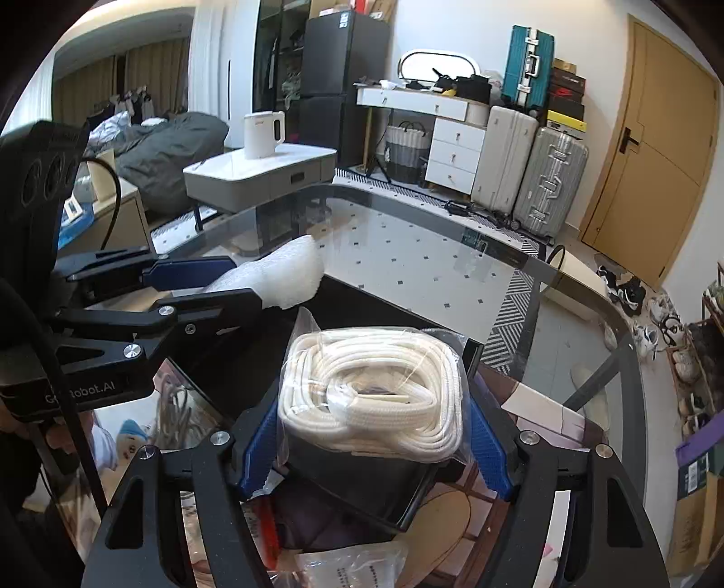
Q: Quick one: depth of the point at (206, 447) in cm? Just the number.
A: 6.3
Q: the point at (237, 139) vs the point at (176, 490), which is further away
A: point at (237, 139)
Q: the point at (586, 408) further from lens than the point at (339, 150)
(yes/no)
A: No.
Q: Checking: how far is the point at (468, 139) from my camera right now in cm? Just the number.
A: 144.1
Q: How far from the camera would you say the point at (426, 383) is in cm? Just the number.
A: 10.3
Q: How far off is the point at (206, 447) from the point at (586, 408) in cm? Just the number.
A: 31.3
